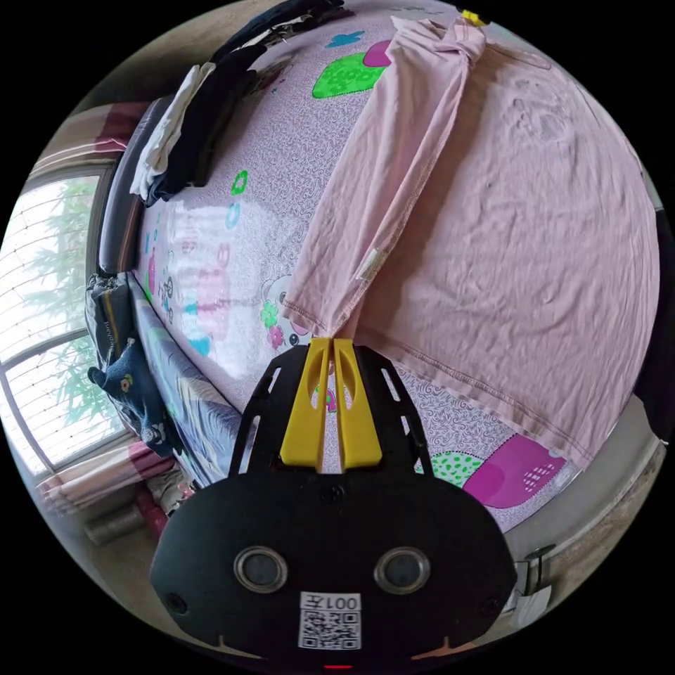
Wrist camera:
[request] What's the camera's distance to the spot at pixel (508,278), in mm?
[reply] 111 millimeters
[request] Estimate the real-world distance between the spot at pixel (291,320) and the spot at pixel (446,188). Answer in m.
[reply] 0.194 meters
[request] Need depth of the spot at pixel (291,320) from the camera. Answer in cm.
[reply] 20.9 centimeters
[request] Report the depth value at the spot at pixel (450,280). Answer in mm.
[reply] 134 millimeters
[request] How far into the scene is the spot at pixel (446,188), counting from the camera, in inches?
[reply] 4.5 inches
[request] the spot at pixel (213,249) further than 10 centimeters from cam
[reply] Yes
